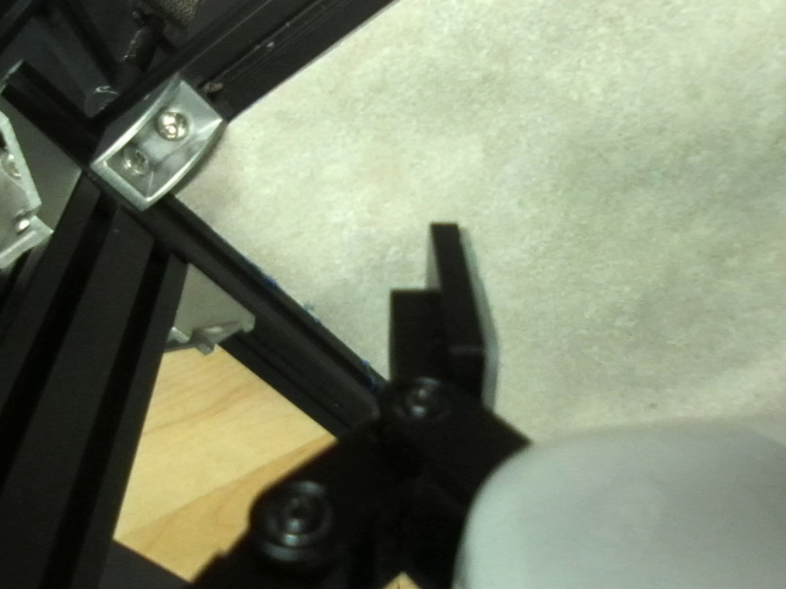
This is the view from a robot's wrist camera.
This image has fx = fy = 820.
The span of the silver bracket near x=156, y=143 from edge to edge is 2.0 centimetres.
From the silver bracket near x=156, y=143 to the pale tabletop near x=618, y=121 it is 12.9 centimetres.
From one end to the other, the silver bracket near x=156, y=143 is roughly 3.4 centimetres.
The distance between the lens and the silver bracket near x=156, y=143 is 22.6 centimetres.
